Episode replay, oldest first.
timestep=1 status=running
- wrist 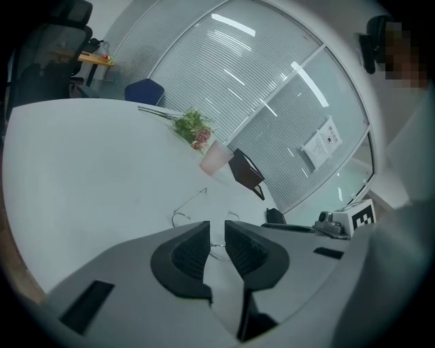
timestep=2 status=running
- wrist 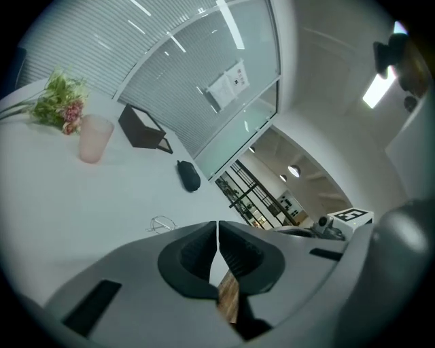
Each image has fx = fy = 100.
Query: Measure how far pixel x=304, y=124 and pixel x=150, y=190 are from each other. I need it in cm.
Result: My estimate is 294.8 cm.
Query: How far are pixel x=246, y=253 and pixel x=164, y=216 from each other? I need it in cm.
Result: They're about 23.8 cm apart.
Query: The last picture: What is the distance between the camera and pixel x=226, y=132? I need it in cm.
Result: 158.8 cm or so.
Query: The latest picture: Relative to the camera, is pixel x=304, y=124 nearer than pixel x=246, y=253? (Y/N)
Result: N
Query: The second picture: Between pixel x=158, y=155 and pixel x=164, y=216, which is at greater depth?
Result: Pixel x=158, y=155, it's more distant.
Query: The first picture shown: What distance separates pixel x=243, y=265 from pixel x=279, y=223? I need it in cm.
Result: approx 33.9 cm
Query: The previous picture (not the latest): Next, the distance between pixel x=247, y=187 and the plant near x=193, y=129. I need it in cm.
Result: About 36.4 cm.
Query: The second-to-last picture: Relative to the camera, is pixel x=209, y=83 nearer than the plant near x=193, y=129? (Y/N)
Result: N
